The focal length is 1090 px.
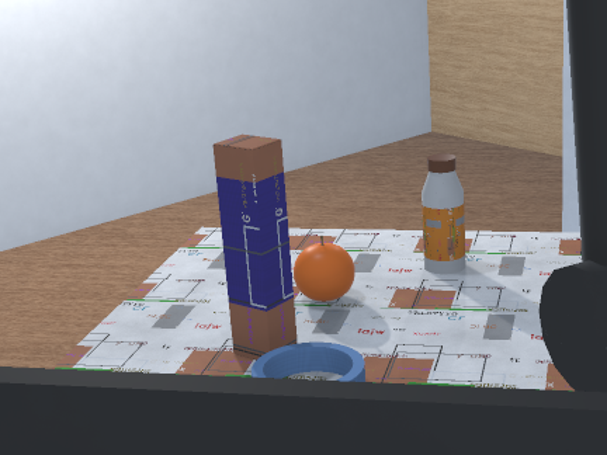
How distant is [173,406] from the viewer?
23.90 inches

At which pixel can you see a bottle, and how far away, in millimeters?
[443,216], 1137 millimeters

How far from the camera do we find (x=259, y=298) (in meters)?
0.96

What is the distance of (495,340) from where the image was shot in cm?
99.0

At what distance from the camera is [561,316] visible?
2.338ft

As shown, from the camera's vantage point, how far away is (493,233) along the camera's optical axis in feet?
4.17

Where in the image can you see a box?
(256, 243)

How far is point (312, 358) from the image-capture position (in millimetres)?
954

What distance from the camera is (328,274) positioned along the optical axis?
3.537 feet

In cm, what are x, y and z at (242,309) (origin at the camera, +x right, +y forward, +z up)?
(-5.5, 98.1, -7.4)

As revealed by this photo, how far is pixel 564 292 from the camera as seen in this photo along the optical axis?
0.70 metres

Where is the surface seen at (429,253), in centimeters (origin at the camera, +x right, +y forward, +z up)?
(13.5, 116.0, -2.8)

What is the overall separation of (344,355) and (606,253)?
0.31 m
